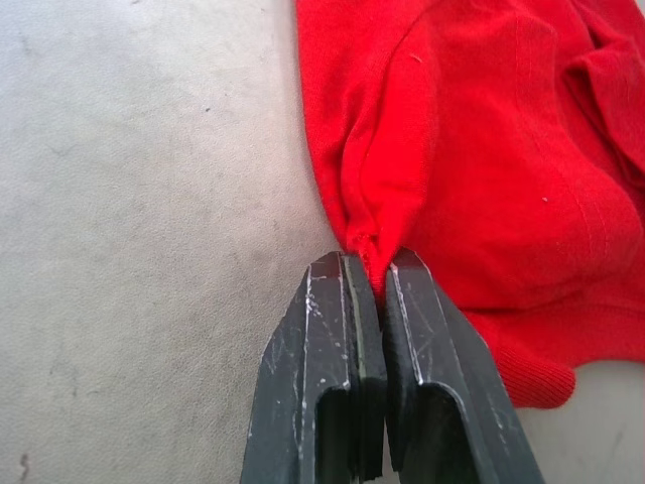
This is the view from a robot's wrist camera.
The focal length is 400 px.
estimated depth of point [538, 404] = 3.9 inches
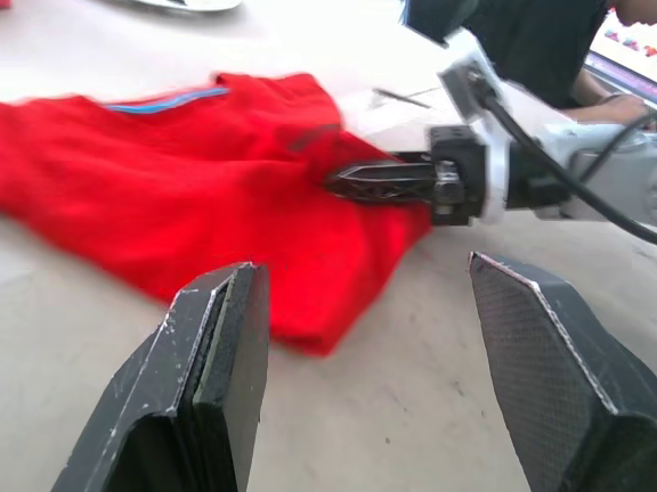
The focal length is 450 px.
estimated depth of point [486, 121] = 9.6 inches
